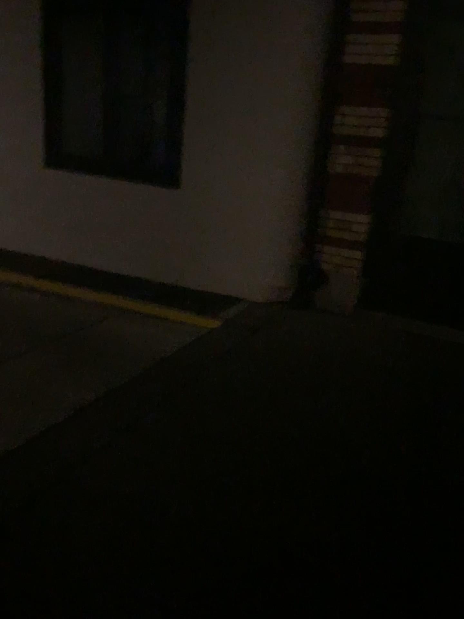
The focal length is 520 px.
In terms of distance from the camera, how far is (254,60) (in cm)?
391

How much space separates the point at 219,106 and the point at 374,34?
1245mm

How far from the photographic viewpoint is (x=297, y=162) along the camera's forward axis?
3.98 m

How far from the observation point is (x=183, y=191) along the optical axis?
4469mm

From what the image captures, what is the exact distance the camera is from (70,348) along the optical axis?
10.7ft

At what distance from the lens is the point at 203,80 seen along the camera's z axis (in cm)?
414

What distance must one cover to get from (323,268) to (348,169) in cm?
80

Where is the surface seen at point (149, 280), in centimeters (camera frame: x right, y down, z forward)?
(-75, -21, 478)

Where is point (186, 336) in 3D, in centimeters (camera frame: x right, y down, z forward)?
(-31, 23, 357)

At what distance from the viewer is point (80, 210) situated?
4926mm

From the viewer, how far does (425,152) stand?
3.94 m

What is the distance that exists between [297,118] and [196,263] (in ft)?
4.92

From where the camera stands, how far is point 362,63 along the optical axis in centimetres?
372

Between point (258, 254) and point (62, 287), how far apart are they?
1.71 meters

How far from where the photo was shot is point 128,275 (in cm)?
486

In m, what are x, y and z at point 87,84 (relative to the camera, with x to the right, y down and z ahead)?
(-1.29, -1.95, 4.62)
